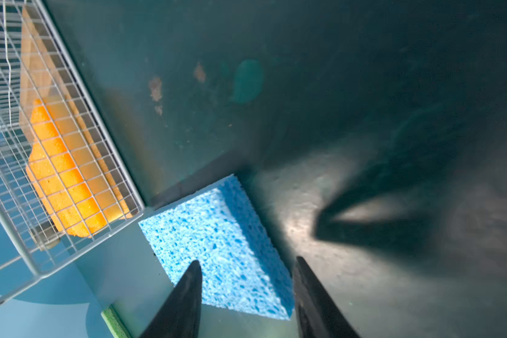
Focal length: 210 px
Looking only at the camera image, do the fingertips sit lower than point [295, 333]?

No.

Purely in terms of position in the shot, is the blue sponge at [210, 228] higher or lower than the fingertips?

Higher.

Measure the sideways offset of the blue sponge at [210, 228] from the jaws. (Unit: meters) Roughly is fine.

Left: 0.02 m.

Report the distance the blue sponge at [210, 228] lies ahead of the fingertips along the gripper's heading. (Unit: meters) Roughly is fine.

~0.03 m.

